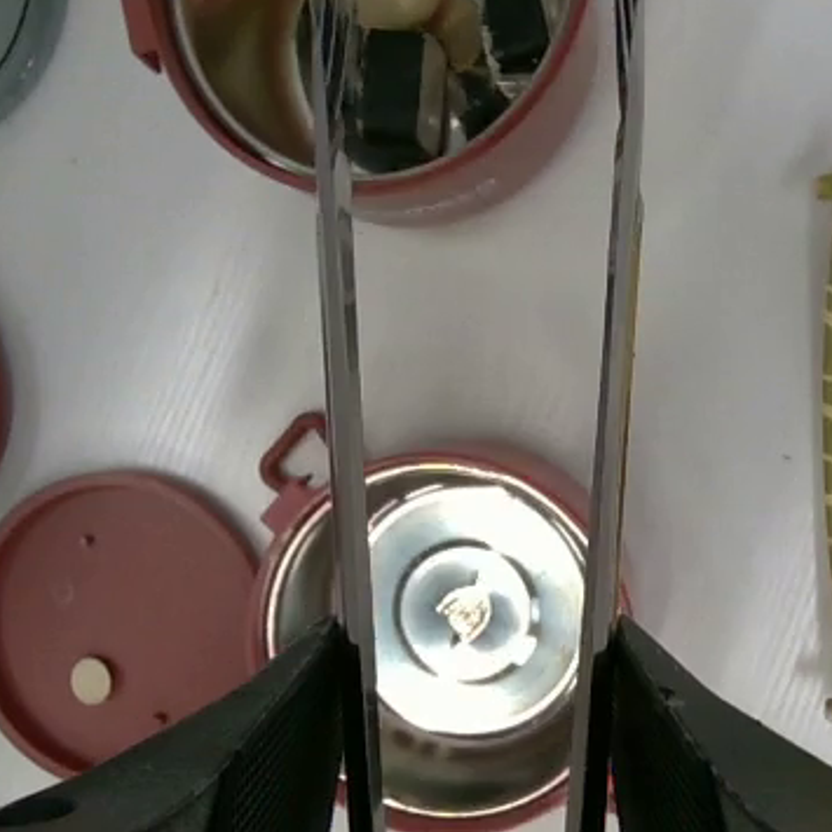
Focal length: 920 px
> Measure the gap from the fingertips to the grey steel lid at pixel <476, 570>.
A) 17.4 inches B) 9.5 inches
B
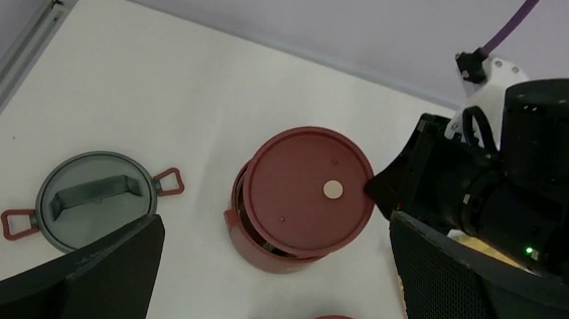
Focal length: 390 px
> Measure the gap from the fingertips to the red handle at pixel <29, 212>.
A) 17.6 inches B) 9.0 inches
A
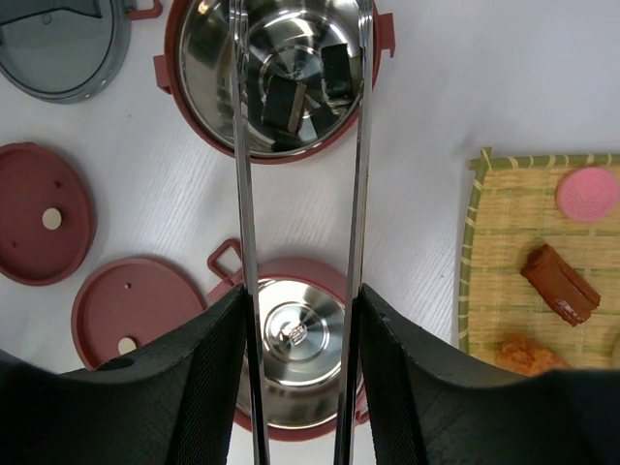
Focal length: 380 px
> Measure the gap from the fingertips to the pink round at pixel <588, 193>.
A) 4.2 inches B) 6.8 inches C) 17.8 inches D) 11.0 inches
D
